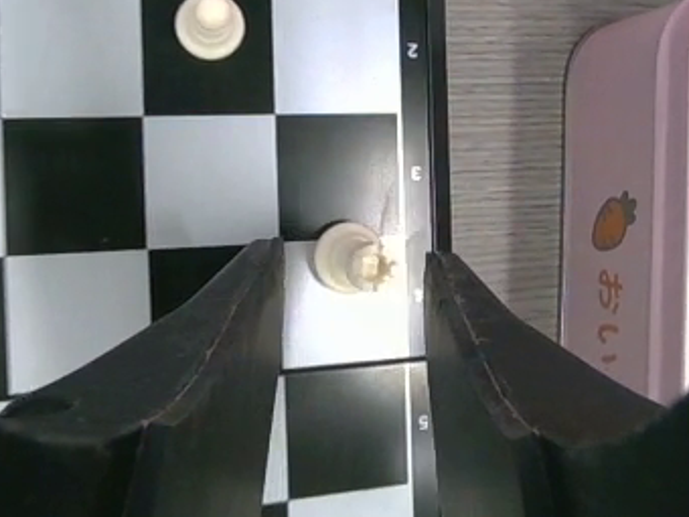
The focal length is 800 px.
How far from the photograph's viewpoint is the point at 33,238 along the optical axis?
184 millimetres

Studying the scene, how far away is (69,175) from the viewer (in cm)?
18.4

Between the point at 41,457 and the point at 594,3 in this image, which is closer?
the point at 41,457

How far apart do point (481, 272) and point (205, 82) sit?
0.095 meters

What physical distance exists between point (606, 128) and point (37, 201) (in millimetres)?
144

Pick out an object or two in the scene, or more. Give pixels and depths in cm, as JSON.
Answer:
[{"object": "pink tin", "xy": [625, 274], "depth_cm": 20.2}]

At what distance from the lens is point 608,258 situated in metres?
0.209

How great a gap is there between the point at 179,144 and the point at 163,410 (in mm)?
122

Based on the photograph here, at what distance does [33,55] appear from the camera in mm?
179

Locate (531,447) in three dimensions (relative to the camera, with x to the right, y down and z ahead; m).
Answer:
(0.014, 0.013, 0.059)

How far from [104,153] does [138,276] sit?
0.030 m

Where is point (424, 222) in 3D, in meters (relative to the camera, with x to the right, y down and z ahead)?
(0.021, -0.010, 0.206)

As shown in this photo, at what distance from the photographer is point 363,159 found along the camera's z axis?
0.200 metres

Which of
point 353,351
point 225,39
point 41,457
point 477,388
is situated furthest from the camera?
point 353,351

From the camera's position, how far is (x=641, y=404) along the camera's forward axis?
0.078m

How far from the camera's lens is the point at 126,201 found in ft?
0.615

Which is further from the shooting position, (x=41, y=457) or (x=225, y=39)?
(x=225, y=39)

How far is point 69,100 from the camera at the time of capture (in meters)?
0.182
